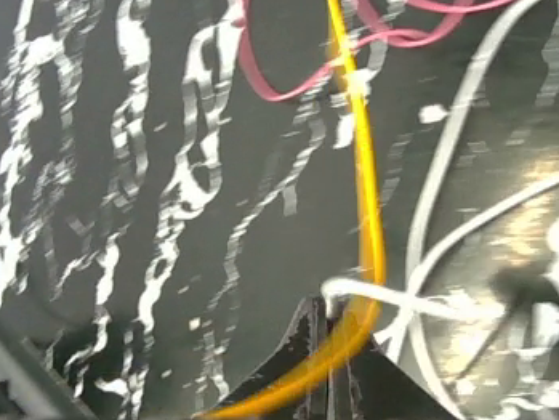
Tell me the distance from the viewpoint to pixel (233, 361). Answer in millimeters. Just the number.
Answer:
247
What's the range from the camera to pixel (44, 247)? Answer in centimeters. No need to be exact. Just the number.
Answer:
34
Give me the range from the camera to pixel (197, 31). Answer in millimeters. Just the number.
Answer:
263
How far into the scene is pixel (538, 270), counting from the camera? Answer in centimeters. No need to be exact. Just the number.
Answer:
17
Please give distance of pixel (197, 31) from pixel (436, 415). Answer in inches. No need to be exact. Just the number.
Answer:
8
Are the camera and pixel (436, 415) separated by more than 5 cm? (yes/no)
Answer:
Yes
